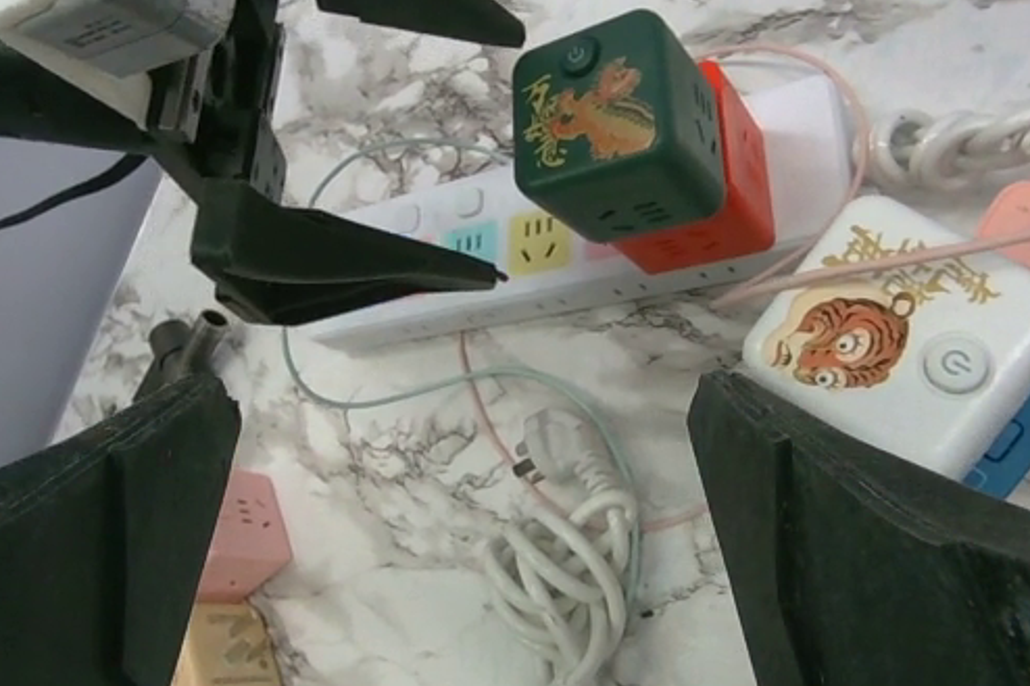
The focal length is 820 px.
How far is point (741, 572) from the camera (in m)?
0.126
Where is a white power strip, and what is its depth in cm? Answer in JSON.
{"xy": [478, 215], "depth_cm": 43.2}
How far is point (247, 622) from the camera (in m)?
0.452
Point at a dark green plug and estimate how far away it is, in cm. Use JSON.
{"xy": [618, 138], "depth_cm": 25.5}
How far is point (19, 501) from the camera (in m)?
0.088
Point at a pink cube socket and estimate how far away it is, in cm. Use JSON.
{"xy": [251, 545], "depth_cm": 45.2}
